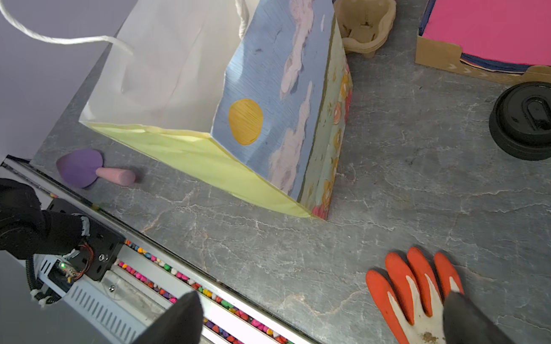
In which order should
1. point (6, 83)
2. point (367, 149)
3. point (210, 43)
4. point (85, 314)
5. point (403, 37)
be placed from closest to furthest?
1. point (210, 43)
2. point (367, 149)
3. point (403, 37)
4. point (85, 314)
5. point (6, 83)

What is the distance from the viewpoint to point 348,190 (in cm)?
39.8

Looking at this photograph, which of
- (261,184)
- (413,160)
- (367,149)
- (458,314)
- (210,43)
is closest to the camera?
(458,314)

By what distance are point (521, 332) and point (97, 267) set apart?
23.52 inches

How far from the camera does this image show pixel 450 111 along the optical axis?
36.8 centimetres

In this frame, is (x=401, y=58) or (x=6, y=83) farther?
(x=6, y=83)

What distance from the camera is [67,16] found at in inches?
28.91

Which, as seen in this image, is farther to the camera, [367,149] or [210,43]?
[367,149]

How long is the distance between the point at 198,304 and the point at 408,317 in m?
0.298

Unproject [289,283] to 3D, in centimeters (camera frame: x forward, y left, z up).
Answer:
(39.7, -2.2, -13.9)

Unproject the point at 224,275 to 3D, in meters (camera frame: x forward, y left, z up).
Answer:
(0.441, 0.068, -0.137)

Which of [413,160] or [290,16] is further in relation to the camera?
[413,160]

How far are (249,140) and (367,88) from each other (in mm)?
298

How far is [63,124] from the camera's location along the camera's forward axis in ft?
2.333

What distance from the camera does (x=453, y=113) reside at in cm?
36.5

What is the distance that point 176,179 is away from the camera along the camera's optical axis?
20.93 inches

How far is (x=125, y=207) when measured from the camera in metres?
0.557

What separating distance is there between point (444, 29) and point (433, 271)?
30.2 cm

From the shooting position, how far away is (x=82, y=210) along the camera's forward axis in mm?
594

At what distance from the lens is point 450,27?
34.9 centimetres

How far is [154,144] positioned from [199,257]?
283mm

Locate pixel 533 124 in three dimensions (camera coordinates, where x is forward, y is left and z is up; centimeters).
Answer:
(28.4, -29.9, 5.1)

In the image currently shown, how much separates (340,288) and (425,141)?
0.720ft
